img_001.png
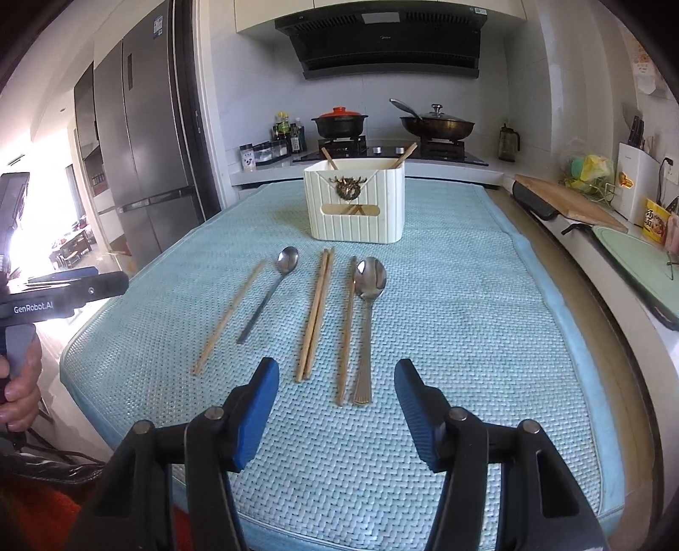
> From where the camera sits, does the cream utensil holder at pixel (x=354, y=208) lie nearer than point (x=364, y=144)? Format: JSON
{"answer": true}
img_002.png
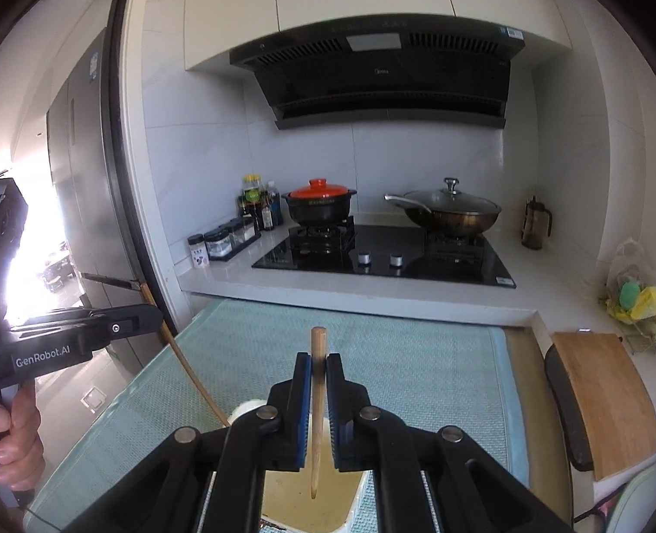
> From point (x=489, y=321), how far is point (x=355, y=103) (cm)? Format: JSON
{"answer_cm": 82.2}
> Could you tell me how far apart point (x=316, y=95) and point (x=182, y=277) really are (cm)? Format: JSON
{"answer_cm": 78.5}
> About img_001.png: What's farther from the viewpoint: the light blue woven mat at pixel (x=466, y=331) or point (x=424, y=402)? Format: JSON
{"answer": "light blue woven mat at pixel (x=466, y=331)"}
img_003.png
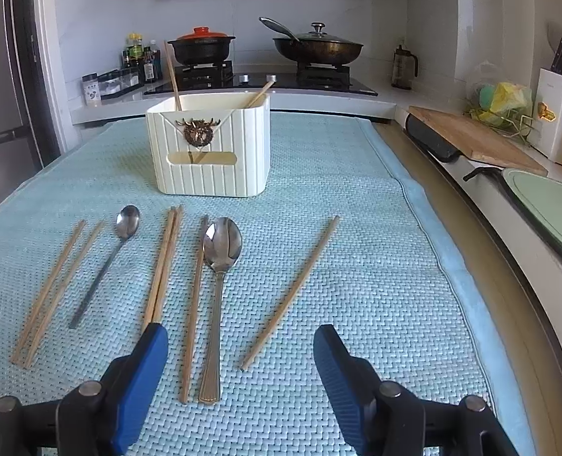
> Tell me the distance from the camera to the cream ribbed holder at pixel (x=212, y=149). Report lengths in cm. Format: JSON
{"answer_cm": 37.8}
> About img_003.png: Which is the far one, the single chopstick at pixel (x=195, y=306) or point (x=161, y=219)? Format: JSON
{"answer": "point (x=161, y=219)"}
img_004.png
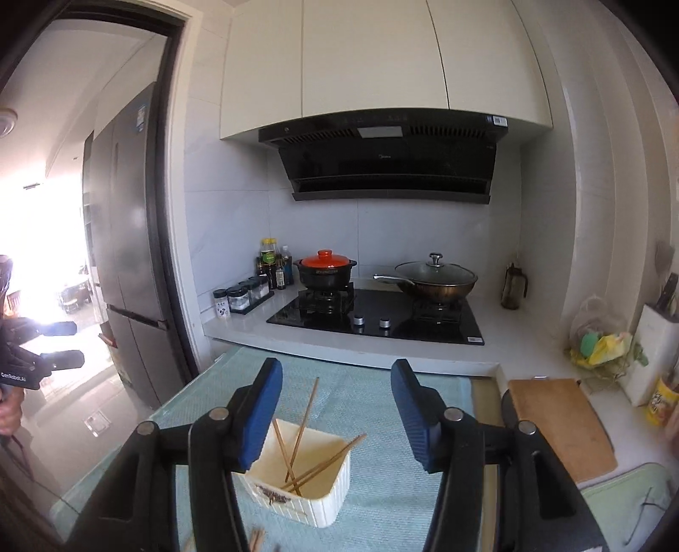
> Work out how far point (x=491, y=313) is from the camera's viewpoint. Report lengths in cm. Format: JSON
{"answer_cm": 90.1}
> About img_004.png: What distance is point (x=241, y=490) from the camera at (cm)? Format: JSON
{"answer_cm": 36.4}
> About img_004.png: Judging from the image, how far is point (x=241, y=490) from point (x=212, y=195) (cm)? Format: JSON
{"answer_cm": 97.2}
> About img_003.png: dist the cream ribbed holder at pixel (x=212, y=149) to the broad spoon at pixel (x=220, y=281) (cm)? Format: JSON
{"answer_cm": 18.2}
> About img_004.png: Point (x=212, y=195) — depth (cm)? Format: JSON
{"answer_cm": 89.4}
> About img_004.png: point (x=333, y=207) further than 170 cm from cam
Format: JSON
{"answer": false}
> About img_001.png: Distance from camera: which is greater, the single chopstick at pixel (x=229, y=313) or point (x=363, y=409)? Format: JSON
{"answer": "single chopstick at pixel (x=229, y=313)"}
